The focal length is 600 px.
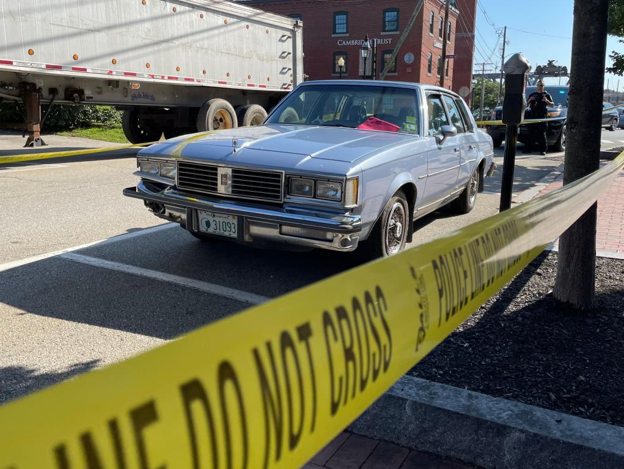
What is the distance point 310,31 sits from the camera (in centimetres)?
4492

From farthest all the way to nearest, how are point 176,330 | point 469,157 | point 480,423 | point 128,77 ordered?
point 128,77, point 469,157, point 176,330, point 480,423

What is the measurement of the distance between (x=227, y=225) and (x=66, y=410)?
3968mm

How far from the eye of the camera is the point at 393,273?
1.45 meters

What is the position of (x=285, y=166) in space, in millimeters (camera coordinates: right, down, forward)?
(-204, -513, 4530)

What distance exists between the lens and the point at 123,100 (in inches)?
543

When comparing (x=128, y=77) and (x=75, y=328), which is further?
(x=128, y=77)

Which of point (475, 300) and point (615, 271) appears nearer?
point (475, 300)

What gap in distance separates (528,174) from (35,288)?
10.7 m

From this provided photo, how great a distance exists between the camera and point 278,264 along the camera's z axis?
565 centimetres

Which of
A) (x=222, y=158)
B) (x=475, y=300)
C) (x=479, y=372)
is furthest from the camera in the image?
(x=222, y=158)

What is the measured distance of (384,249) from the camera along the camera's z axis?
16.8ft

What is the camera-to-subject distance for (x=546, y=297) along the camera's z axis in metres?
4.48

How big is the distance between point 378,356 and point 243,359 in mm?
450

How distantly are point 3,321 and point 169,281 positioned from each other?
1.31 metres

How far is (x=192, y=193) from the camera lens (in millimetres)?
4973

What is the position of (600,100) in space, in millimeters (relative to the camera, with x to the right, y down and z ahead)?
(1949, -907, 4007)

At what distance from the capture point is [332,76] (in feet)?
147

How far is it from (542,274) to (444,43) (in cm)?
2826

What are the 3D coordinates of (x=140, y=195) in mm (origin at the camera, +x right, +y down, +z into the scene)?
(-1493, -345, 5218)

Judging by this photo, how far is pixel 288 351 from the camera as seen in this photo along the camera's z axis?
3.50ft

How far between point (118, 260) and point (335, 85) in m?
2.91

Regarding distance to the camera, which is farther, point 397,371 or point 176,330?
point 176,330
